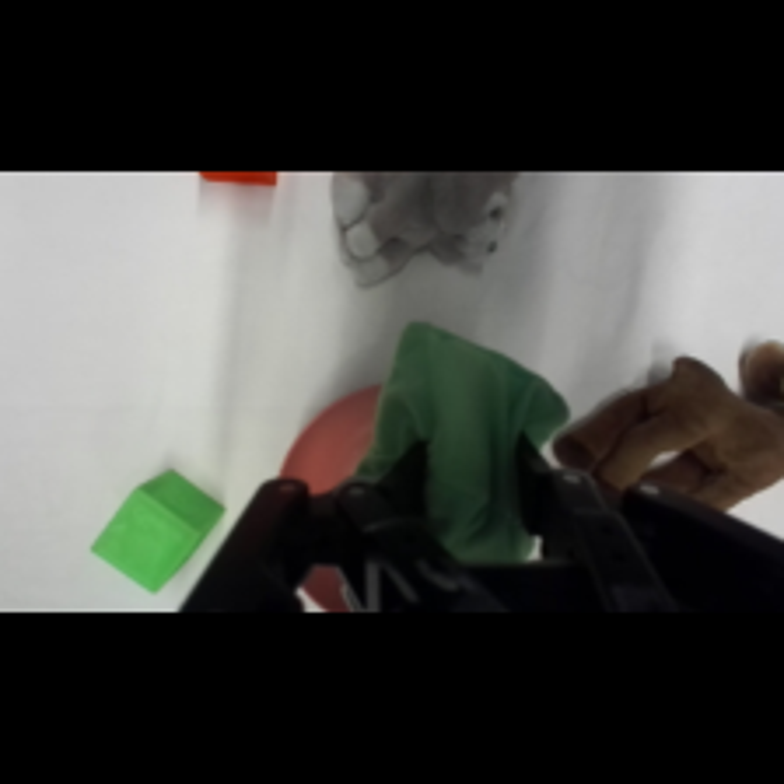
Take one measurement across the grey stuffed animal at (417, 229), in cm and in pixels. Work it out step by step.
Physical span ≈ 10.6 cm
Opposite edges: (341, 229), (502, 229)
Span in pixels = 502 - 341 = 161 px
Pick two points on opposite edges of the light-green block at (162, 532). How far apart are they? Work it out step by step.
Physical span ≈ 5.8 cm
Opposite edges: (124, 504), (191, 554)
Span in pixels = sqrt((191 - 124)^2 + (554 - 504)^2) = 84 px
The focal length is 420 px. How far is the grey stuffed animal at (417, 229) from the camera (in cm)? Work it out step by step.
Depth = focal length * physical span / span in pixels = 420 * 10.6 / 161 = 27.7 cm
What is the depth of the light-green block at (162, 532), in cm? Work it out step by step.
Depth = focal length * physical span / span in pixels = 420 * 5.8 / 84 = 29.0 cm
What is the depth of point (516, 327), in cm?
33.9
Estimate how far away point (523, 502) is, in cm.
13.7
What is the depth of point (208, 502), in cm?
33.8
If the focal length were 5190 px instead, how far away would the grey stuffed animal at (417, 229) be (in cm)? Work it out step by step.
Depth = focal length * physical span / span in pixels = 5190 * 10.6 / 161 = 341.7 cm
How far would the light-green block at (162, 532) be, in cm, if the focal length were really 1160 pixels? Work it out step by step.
Depth = focal length * physical span / span in pixels = 1160 * 5.8 / 84 = 80.1 cm
